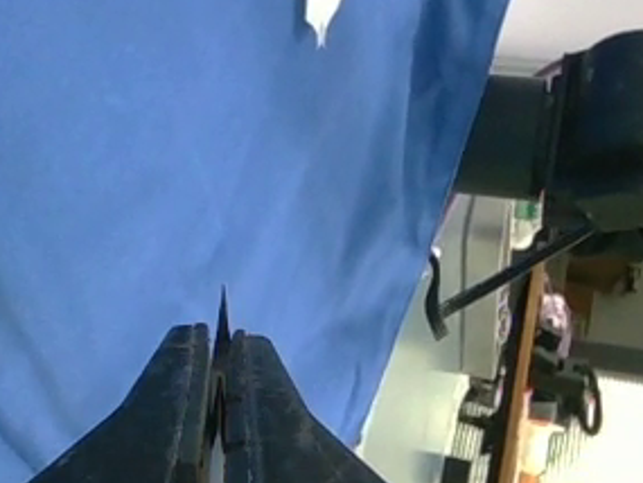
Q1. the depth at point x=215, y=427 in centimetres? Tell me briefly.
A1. The depth is 11.4 centimetres.

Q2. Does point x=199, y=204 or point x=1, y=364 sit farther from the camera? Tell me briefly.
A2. Farther: point x=199, y=204

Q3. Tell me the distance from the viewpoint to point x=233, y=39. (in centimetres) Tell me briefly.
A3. It's 24.4 centimetres away.

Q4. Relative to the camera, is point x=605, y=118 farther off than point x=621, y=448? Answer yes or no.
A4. No

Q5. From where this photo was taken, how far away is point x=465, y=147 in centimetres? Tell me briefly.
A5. Around 48.6 centimetres.

